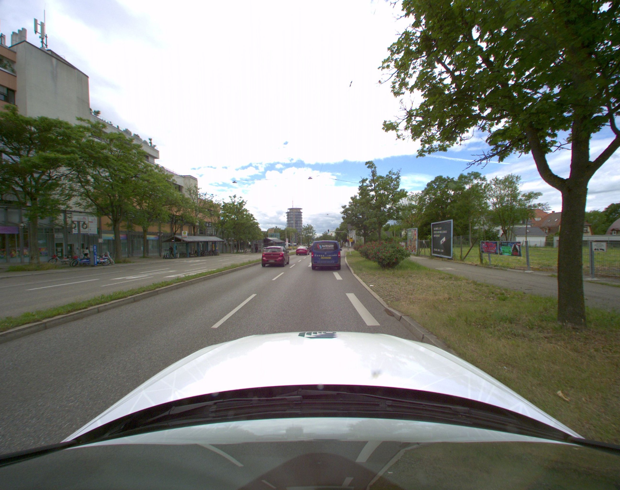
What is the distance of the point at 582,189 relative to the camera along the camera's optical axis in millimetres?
3586

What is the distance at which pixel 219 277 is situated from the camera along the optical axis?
37.9 feet

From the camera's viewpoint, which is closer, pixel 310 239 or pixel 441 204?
pixel 441 204

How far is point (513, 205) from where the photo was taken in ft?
138

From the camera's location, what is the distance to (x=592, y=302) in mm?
4482

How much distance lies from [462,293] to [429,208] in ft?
163

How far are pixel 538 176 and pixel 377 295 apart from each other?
450 cm

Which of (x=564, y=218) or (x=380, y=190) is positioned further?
(x=380, y=190)

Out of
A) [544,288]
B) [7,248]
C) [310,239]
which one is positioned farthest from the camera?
[310,239]

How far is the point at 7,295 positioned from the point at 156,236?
39.0 metres

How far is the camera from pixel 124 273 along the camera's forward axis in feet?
55.3

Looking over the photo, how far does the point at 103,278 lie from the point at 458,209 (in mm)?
49128

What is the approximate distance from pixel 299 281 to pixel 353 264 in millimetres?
7213

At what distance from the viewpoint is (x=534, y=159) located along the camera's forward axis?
4.14 m

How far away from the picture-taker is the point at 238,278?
11130 mm

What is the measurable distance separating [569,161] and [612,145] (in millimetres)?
461

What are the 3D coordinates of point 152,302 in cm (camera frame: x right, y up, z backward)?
(-450, -160, -644)

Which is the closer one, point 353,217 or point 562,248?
point 562,248

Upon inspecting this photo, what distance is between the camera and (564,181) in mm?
3743

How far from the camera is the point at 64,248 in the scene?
28.1 m

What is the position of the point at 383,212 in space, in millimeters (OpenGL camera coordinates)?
(4355, 1951, -14634)

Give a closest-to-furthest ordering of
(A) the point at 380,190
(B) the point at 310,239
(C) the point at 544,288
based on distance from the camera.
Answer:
(C) the point at 544,288 < (A) the point at 380,190 < (B) the point at 310,239

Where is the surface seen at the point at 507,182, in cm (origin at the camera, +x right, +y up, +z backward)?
(3609, 1132, -4327)
